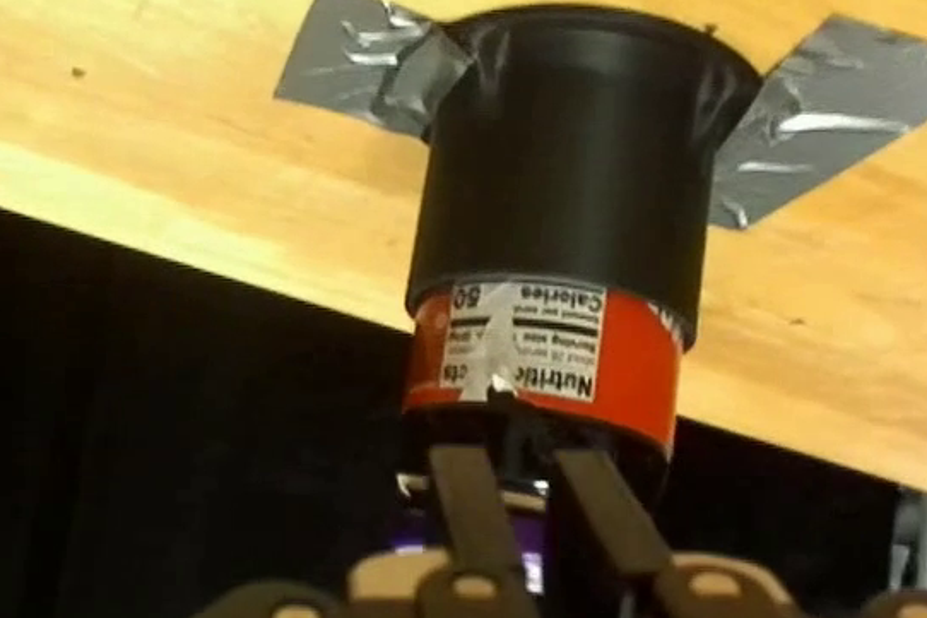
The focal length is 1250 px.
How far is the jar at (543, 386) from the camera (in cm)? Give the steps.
Real size: about 6.8 cm
Edge pixels: (409, 373), (674, 400)
Apparent size = sqrt((674 - 409)^2 + (400 - 373)^2) = 266 px
Depth = focal length * real size / apparent size = 1250 * 6.8 / 266 = 32.0 cm
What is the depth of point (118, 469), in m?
0.700
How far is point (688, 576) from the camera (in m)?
0.132
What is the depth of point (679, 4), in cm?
31.7
